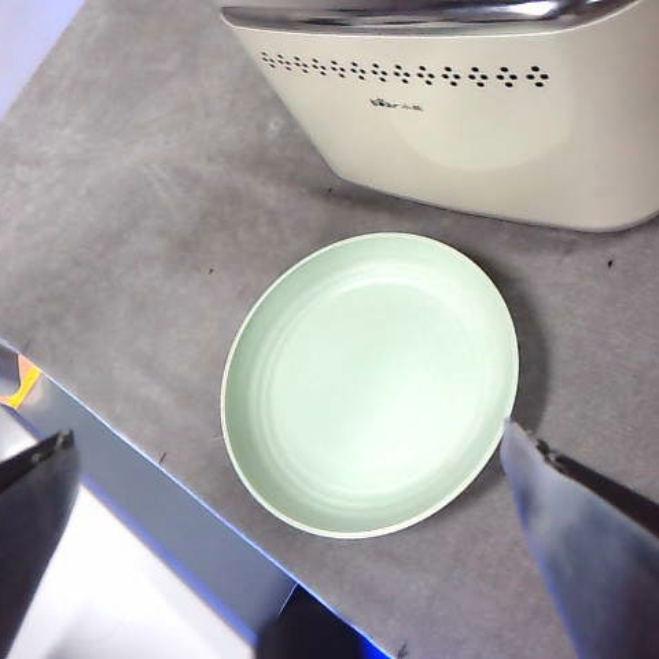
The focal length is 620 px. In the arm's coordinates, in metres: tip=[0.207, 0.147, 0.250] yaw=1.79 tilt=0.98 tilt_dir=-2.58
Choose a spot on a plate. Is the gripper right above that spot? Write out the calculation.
Plate: pixel (370, 378)
Going straight down, the gripper lands at: (498, 589)
Offset right in the picture ~ -0.059 m
Offset up in the picture ~ 0.127 m
Picture right, in the arm's axes = (cos(yaw), sin(yaw)) = (cos(1.79), sin(1.79)) = (-0.217, 0.976)
Picture up, in the arm's axes = (-sin(yaw), cos(yaw)) = (-0.976, -0.217)
Move = offset right * picture right + offset up * picture up = -0.059 * (-0.217, 0.976) + 0.127 * (-0.976, -0.217) = (-0.111, -0.085) m
Goal = tip + move = (0.207, 0.147) + (-0.111, -0.085) = (0.096, 0.062) m
Length of the move = sqrt((-0.111)**2 + (-0.085)**2) = 0.140 m
Lined up (within 0.02 m)? 0.140 >= 0.02, so no
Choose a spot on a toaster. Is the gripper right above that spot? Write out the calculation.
Toaster: pixel (493, 111)
Going straight down, the gripper lands at: (498, 589)
Offset right in the picture ~ 0.050 m
Offset up in the picture ~ 0.192 m
Picture right, in the arm's axes = (cos(yaw), sin(yaw)) = (cos(1.79), sin(1.79)) = (-0.217, 0.976)
Picture up, in the arm's axes = (-sin(yaw), cos(yaw)) = (-0.976, -0.217)
Move = offset right * picture right + offset up * picture up = 0.050 * (-0.217, 0.976) + 0.192 * (-0.976, -0.217) = (-0.198, 0.007) m
Goal = tip + move = (0.207, 0.147) + (-0.198, 0.007) = (0.009, 0.154) m
Length of the move = sqrt((-0.198)**2 + 0.007**2) = 0.198 m
Lined up (within 0.02 m)? 0.198 >= 0.02, so no
